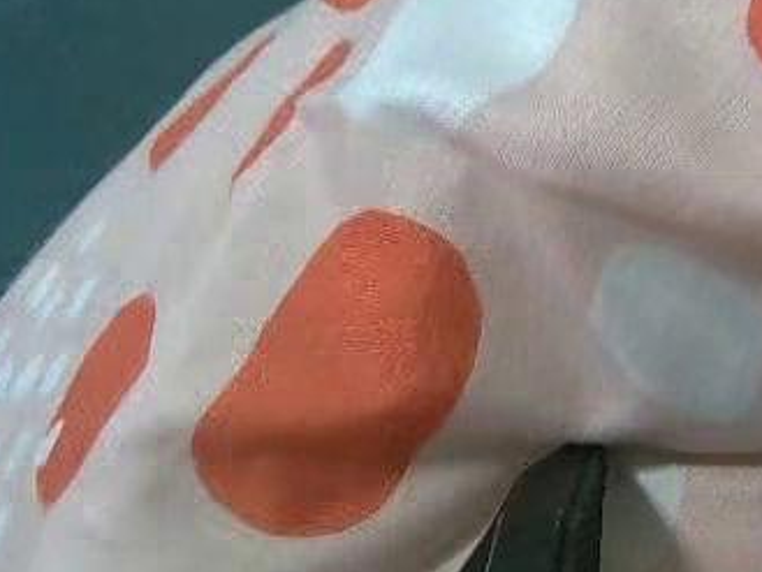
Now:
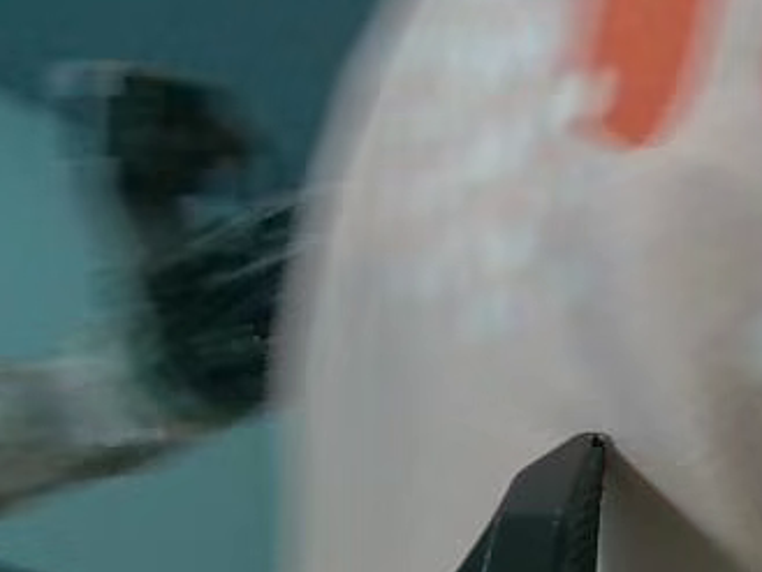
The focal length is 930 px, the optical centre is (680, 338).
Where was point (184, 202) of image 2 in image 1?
out of view
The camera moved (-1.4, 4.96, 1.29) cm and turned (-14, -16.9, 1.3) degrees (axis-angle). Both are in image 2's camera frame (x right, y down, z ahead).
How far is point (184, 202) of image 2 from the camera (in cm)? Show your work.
In image 1: out of view, so can't triangulate
Estimated depth ≈ 34.2 cm
